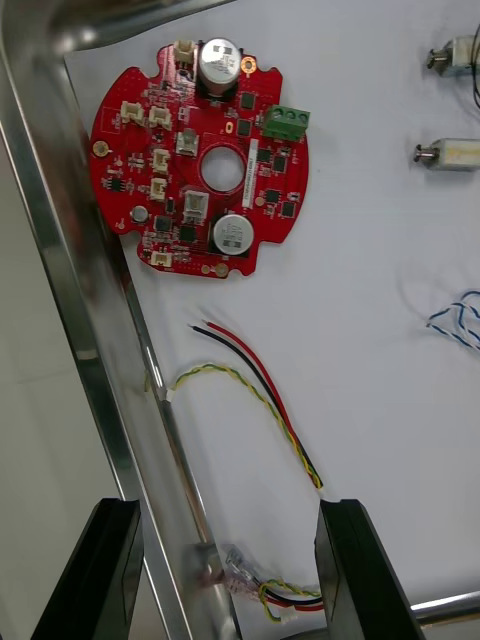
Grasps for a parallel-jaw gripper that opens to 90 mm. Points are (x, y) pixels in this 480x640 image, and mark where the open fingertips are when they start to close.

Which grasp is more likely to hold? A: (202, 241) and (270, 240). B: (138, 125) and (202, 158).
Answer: A

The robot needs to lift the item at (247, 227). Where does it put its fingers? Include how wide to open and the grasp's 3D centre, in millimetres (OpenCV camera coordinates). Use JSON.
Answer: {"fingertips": [[194, 236], [278, 235]], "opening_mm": 36, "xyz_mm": [2, -35, 167]}

